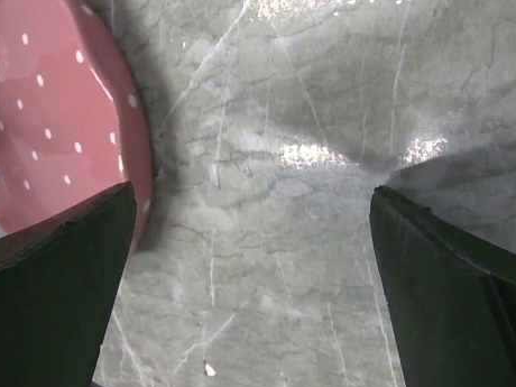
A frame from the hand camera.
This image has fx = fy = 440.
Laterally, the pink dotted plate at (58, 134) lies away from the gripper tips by 116 millimeters to the left.
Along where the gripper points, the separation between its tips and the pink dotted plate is 84 millimeters.
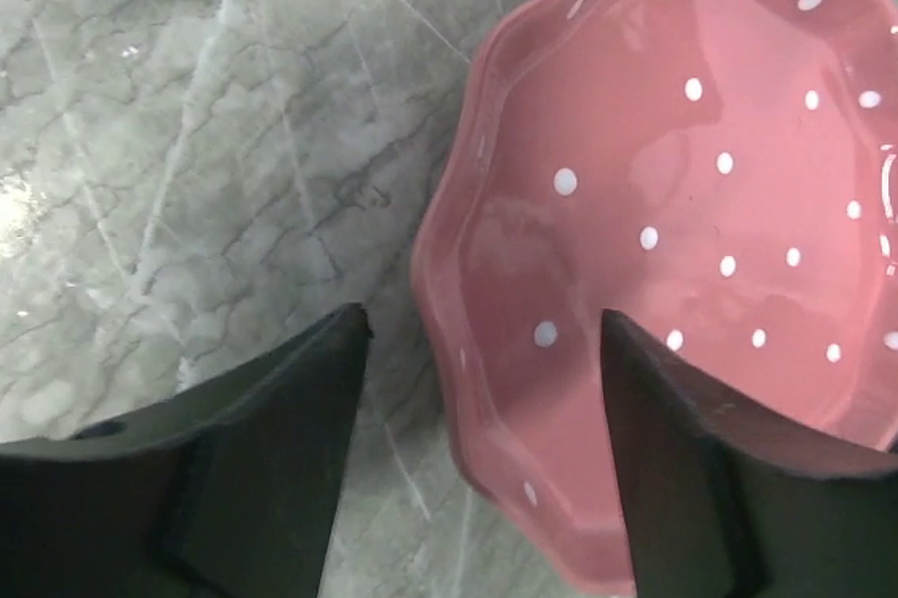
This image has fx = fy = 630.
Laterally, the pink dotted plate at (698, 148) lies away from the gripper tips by 61 millimeters to the right.
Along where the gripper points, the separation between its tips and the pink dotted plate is 59 millimeters.
